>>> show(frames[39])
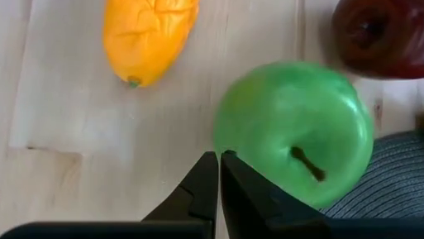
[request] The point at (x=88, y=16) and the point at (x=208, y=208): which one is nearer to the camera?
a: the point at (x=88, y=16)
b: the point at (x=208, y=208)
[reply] b
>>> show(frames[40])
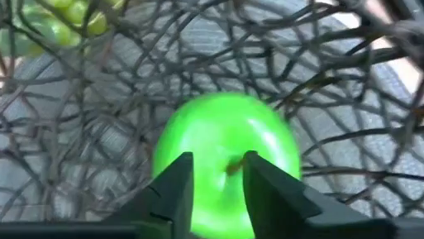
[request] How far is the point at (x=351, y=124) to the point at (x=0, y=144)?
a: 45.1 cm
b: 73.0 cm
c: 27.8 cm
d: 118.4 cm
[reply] c
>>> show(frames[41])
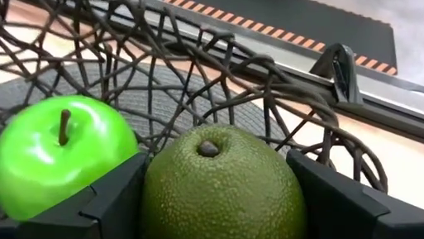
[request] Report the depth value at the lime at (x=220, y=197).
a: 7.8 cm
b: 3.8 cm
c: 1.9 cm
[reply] a
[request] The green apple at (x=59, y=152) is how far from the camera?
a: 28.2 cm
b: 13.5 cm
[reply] b
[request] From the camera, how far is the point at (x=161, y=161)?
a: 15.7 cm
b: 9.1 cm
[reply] b
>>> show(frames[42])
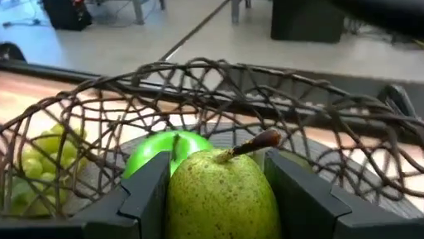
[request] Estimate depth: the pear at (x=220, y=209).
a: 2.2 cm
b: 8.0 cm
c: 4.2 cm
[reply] b
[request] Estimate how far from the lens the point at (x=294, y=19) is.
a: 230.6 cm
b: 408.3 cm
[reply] a
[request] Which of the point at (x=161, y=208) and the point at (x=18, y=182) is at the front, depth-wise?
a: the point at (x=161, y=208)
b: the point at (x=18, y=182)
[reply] a
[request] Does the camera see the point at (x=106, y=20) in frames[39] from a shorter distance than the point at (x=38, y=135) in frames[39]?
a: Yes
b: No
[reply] a
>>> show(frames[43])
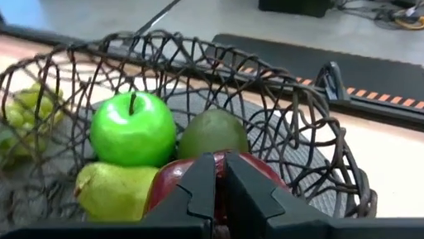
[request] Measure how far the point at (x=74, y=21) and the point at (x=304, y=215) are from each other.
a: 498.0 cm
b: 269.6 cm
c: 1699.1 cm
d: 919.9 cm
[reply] b
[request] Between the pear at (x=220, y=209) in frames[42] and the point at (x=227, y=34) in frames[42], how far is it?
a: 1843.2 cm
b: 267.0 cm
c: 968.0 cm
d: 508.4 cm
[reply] b
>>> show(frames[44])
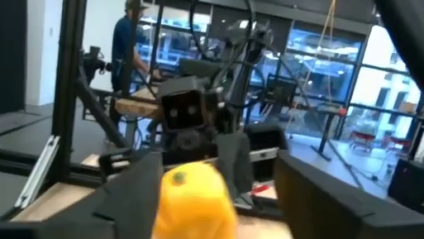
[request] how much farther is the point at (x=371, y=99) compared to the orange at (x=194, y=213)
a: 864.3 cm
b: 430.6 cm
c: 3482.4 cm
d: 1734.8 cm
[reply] b
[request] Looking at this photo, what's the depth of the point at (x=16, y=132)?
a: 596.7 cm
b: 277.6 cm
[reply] b
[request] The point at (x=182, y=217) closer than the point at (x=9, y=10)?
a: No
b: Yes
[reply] b
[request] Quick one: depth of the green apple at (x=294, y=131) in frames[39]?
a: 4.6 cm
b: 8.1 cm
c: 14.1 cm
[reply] c
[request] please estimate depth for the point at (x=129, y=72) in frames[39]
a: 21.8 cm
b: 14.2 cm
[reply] b
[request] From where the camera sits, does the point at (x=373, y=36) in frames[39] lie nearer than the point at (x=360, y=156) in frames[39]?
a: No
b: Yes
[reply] a
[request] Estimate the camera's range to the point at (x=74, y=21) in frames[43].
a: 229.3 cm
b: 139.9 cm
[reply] a
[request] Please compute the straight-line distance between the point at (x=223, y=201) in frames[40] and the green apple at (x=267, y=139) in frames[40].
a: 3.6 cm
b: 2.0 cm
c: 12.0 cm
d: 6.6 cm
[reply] a
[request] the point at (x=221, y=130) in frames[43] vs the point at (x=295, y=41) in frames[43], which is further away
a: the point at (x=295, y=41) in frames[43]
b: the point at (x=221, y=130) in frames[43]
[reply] a
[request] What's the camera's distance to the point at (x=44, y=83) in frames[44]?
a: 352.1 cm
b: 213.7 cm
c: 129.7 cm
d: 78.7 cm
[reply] a
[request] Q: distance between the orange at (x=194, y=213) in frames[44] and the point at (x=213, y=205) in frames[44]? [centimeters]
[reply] 1.2 cm
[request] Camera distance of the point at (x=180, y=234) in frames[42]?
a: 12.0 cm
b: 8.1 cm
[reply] b
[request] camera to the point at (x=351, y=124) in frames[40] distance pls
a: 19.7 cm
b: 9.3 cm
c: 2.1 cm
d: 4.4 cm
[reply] a
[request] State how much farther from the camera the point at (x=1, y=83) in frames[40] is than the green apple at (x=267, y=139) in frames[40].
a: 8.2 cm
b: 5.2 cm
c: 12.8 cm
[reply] a
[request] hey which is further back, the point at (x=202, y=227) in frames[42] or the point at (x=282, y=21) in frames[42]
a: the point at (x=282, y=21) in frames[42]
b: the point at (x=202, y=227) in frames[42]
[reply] a
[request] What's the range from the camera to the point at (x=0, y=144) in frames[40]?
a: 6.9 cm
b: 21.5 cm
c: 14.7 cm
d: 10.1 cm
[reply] b
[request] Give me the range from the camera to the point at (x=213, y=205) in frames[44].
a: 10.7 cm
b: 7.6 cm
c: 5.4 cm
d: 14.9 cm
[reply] d
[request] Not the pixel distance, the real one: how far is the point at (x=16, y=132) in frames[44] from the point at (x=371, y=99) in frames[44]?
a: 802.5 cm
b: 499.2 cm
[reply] b
